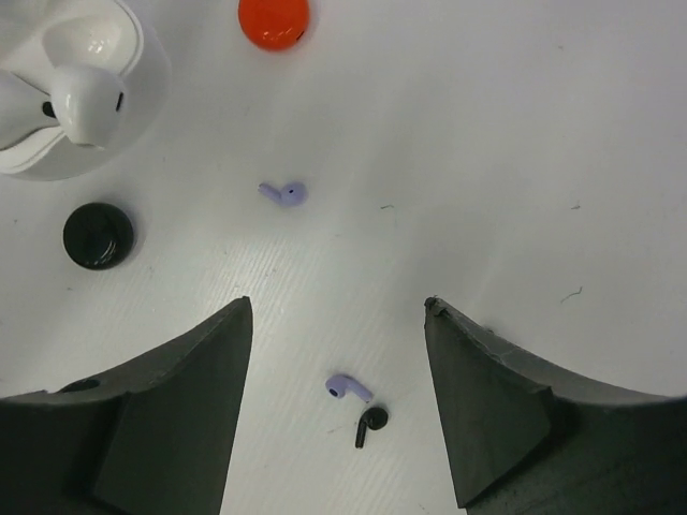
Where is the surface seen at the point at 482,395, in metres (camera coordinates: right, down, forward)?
(0.030, 0.029, 0.090)

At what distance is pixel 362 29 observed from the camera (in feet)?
0.954

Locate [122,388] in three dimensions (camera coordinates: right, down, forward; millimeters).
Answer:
(-38, 23, 72)

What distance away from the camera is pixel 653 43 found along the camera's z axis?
27.2 cm

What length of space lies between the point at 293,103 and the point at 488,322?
0.667 ft

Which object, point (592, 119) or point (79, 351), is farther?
point (79, 351)

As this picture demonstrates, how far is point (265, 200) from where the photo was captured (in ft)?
0.975

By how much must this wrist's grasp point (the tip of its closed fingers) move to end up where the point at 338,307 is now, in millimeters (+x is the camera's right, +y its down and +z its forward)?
(-2, 17, 143)

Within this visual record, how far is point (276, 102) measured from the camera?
0.297 meters

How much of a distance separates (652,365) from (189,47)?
1.271 ft

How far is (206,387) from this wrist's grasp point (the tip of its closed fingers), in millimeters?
61

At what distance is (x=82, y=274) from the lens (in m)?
0.311

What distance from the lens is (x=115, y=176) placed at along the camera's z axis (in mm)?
308

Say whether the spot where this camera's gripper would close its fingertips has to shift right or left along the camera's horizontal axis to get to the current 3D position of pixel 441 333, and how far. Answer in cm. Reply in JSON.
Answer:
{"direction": "right", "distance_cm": 3.1}

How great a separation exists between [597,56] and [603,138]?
0.055 meters

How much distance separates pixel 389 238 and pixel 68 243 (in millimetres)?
226

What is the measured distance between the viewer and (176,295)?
304 millimetres

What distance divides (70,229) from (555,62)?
0.353 m

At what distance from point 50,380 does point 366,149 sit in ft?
0.955

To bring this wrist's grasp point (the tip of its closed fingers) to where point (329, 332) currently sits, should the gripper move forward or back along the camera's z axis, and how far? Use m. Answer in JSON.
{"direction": "forward", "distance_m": 0.143}

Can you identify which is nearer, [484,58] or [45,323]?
[484,58]

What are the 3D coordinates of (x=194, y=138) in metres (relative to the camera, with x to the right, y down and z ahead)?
(-0.108, -0.087, 0.302)

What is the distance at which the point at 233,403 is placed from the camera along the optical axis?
122 millimetres

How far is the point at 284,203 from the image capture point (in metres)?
0.291

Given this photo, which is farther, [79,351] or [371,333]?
[79,351]
